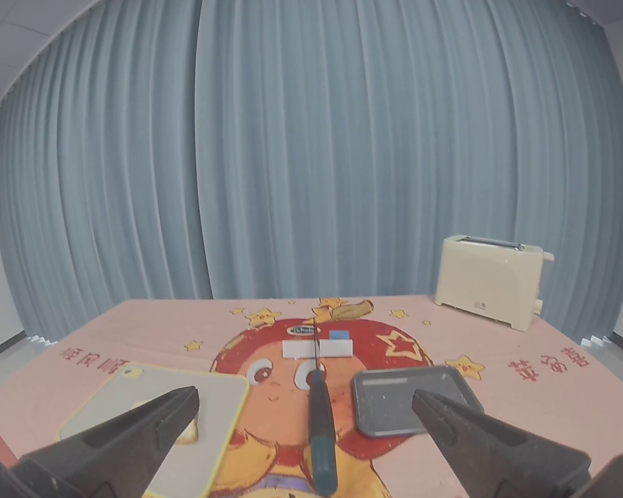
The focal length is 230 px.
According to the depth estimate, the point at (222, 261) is 108.5 cm from the camera.
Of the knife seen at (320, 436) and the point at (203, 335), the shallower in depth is the knife seen at (320, 436).
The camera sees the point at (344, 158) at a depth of 98.6 cm.
